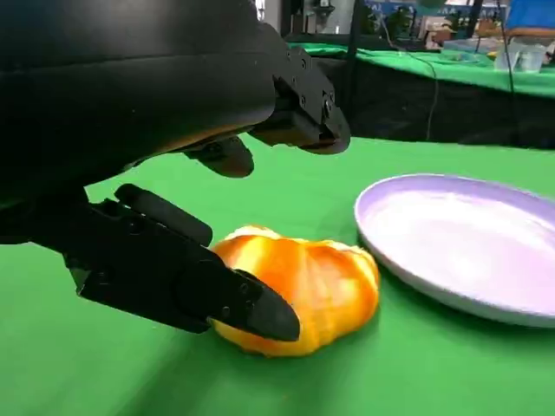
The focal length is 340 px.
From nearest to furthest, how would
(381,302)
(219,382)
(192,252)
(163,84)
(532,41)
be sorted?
(163,84) → (192,252) → (219,382) → (381,302) → (532,41)

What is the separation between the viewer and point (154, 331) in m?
0.186

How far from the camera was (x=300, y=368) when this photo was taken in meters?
0.169

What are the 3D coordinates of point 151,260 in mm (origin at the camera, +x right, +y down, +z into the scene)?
(-33, 13, 86)

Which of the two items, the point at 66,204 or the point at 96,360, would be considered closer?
the point at 66,204

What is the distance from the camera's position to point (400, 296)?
219 mm

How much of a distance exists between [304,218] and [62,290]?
19.1cm

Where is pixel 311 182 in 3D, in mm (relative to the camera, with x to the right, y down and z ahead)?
(33, -30, 385)

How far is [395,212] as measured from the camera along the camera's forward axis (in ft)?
1.025

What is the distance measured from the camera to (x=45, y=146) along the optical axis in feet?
0.178

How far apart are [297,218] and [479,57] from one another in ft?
3.526

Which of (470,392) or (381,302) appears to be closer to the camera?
(470,392)

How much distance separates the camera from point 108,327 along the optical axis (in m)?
0.187

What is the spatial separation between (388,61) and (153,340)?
92.5cm

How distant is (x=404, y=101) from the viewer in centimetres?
92.0

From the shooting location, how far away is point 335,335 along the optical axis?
173mm

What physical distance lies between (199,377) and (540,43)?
44.63 inches

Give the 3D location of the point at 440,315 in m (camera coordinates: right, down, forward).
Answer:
(0.096, 0.065, 0.205)

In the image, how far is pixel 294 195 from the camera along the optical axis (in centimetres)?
35.3

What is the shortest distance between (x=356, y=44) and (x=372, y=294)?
2.812 ft

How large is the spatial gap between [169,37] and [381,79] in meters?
0.954

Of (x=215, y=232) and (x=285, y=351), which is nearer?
(x=285, y=351)

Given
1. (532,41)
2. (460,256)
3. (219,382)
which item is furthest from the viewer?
(532,41)
